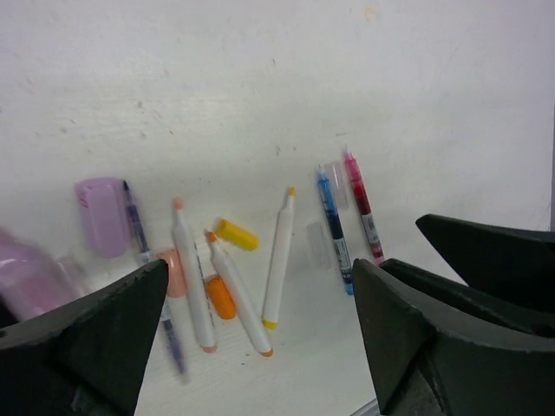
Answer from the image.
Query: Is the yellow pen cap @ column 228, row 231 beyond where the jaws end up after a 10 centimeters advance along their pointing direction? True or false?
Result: False
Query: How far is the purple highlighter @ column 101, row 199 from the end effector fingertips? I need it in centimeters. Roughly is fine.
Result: 10
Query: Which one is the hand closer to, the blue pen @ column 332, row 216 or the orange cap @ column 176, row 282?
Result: orange cap
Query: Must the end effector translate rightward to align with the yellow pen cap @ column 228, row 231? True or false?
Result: False
